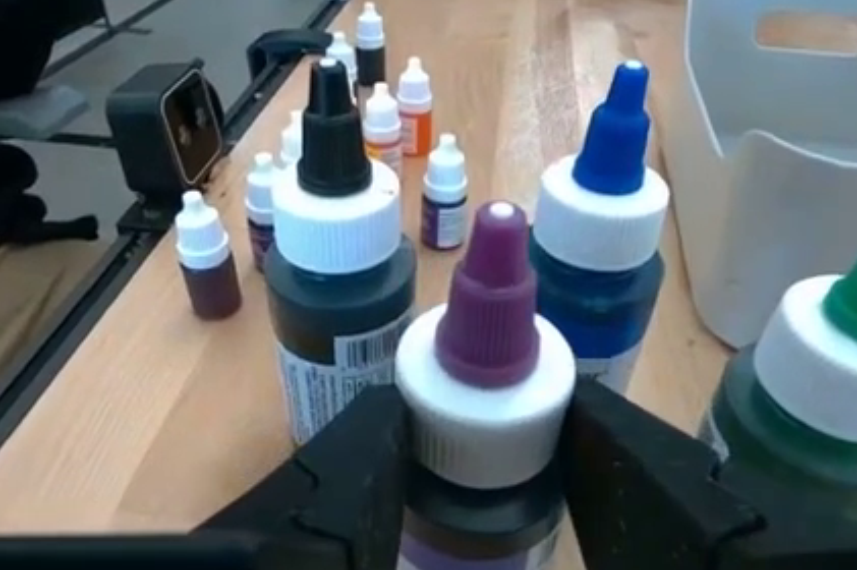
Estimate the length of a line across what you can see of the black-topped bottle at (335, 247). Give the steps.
Physical size ≈ 3.1 cm
Endpoints: (267, 257), (404, 238)
Size in pixels = √((404 − 267)² + (257 − 238)²) = 138 px
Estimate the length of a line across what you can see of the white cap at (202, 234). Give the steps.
Physical size ≈ 2.6 cm
Endpoints: (202, 196), (202, 269)
Size in pixels = 269 − 196 = 73 px
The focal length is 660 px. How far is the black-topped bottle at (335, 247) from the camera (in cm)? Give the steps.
Distance = focal length × physical size ÷ size in pixels = 660 × 3.1 ÷ 138 = 14.8 cm
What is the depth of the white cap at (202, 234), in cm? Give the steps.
Distance = focal length × physical size ÷ size in pixels = 660 × 2.6 ÷ 73 = 23.5 cm
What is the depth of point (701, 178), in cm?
25.7
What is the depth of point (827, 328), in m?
0.103
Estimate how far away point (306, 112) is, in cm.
12.7
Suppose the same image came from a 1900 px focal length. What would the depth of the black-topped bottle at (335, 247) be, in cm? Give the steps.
Distance = focal length × physical size ÷ size in pixels = 1900 × 3.1 ÷ 138 = 42.7 cm
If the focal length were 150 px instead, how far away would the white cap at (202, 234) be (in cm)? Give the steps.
Distance = focal length × physical size ÷ size in pixels = 150 × 2.6 ÷ 73 = 5.3 cm
